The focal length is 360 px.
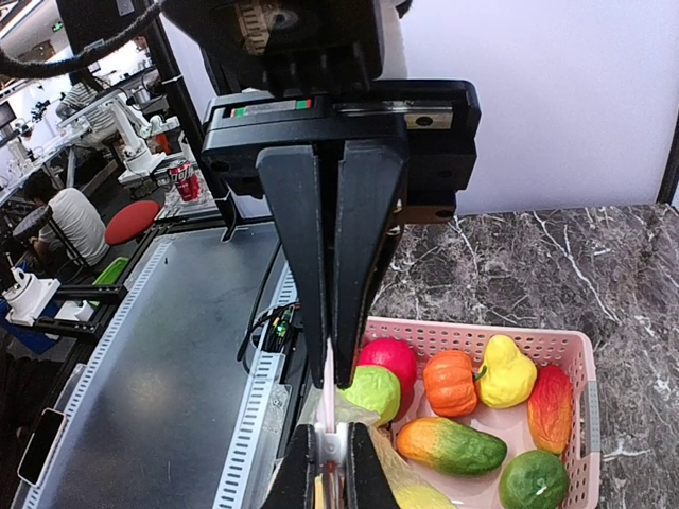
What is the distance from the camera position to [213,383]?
509mm

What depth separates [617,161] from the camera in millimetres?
560

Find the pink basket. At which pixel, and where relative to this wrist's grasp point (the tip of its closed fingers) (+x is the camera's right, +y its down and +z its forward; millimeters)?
(477, 331), offset (170, 35, 295)

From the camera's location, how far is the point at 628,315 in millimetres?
413

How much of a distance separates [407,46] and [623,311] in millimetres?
538

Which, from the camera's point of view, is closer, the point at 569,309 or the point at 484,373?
the point at 484,373

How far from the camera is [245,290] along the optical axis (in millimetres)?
651

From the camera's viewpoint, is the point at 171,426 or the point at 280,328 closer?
the point at 171,426

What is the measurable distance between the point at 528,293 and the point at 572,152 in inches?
12.25

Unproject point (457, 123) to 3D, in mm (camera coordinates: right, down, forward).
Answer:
(46, -47, 119)

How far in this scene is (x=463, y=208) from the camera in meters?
0.695

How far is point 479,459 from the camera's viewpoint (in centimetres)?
30.6

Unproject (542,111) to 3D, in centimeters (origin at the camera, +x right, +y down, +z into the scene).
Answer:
(38.1, -25.7, 54.0)

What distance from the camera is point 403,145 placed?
107 mm

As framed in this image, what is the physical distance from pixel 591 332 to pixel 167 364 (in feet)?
2.188

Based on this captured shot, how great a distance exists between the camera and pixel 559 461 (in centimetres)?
27.4

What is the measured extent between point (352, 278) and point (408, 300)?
1.512 ft

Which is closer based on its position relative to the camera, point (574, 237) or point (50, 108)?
point (574, 237)
